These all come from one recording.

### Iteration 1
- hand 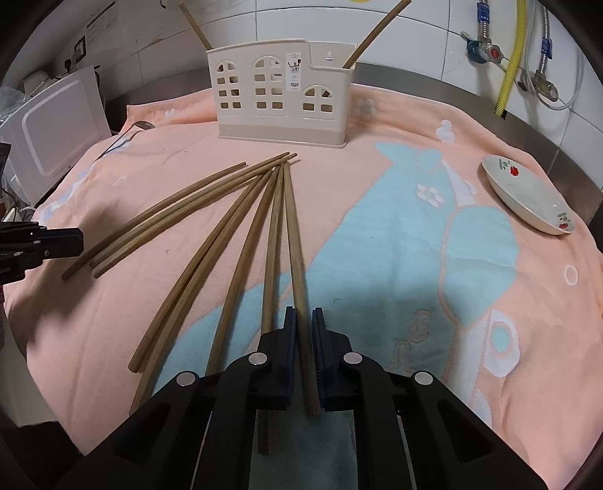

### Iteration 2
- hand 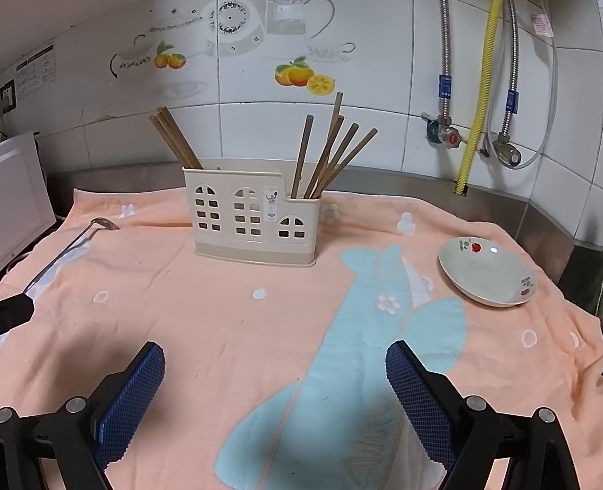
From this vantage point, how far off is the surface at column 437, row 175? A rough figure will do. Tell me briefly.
Maybe 20 inches.

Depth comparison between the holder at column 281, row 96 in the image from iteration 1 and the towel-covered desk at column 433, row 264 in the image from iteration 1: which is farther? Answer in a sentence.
That would be the holder.

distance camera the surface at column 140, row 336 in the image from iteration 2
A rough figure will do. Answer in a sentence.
I'd say 12 inches.

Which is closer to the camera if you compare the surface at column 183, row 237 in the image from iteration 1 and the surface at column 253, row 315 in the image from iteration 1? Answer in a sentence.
That would be the surface at column 253, row 315 in the image from iteration 1.

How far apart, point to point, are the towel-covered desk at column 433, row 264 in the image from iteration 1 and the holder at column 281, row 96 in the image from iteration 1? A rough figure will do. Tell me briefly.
Around 10 inches, point to point.

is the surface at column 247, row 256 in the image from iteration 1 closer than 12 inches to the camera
yep

